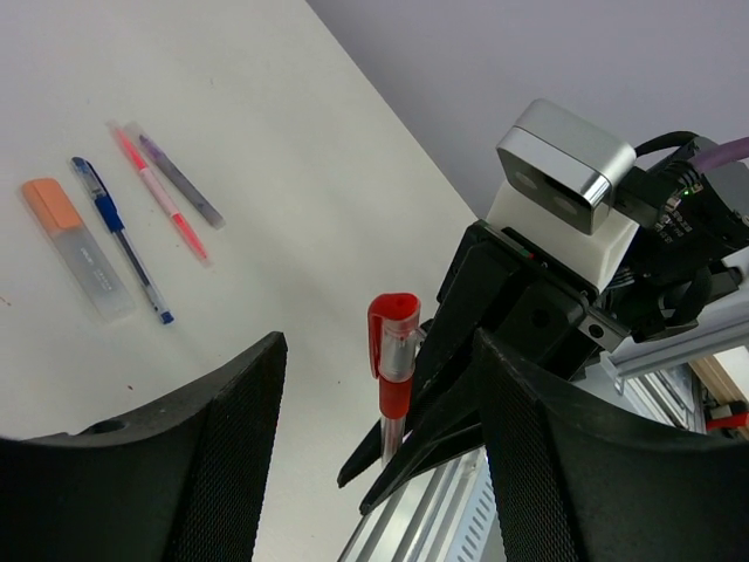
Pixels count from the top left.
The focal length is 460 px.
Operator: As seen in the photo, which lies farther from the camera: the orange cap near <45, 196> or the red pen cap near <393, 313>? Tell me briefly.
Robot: I'd go with the orange cap.
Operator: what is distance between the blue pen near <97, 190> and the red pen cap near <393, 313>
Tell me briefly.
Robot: 34.6cm
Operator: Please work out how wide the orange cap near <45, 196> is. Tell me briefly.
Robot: 2.3cm wide.
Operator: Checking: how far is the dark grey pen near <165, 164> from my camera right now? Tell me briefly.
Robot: I'd say 40.9cm.
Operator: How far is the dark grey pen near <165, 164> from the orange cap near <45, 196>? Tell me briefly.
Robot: Straight line: 10.7cm.
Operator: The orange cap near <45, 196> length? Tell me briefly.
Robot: About 4.2cm, I think.
